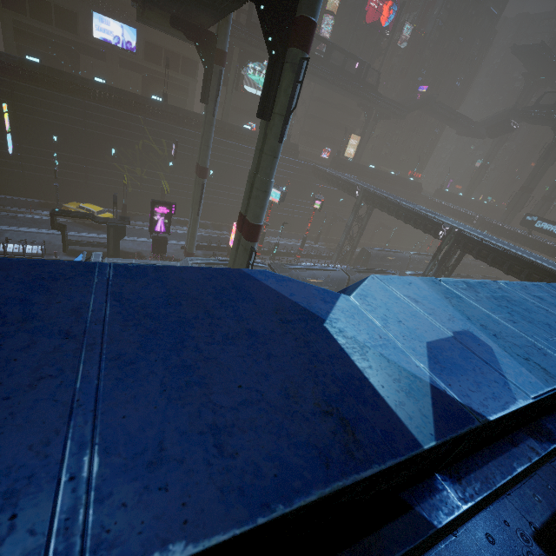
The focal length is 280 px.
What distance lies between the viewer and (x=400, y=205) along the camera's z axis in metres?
30.8

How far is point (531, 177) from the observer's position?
173 feet

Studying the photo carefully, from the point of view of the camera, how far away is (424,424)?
1027 millimetres

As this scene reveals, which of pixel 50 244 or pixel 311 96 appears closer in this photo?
pixel 50 244

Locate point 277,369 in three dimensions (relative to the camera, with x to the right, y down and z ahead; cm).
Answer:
(0, 35, 106)

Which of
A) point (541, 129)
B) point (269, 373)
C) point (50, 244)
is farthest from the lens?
point (541, 129)

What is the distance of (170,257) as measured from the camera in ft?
99.5

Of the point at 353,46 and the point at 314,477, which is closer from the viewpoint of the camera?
the point at 314,477

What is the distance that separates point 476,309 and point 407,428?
66.8 inches

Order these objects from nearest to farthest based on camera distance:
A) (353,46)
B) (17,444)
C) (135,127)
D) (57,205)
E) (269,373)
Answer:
(17,444)
(269,373)
(57,205)
(135,127)
(353,46)

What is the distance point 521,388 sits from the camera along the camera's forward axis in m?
1.42

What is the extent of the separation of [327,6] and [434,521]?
73.8 metres

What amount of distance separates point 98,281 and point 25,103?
41.9 metres

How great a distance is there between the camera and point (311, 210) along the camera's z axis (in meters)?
50.3

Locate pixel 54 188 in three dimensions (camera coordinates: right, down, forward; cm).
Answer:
(-2706, -1088, 3362)

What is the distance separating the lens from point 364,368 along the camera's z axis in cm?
121

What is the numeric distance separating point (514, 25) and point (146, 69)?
4059 inches

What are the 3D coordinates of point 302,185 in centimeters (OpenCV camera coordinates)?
(417, -1560, 4688)

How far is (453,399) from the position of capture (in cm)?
120

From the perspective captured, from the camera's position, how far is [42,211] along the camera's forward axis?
102ft

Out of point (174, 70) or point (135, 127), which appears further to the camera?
point (174, 70)

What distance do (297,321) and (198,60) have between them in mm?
57036

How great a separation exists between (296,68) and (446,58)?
213ft
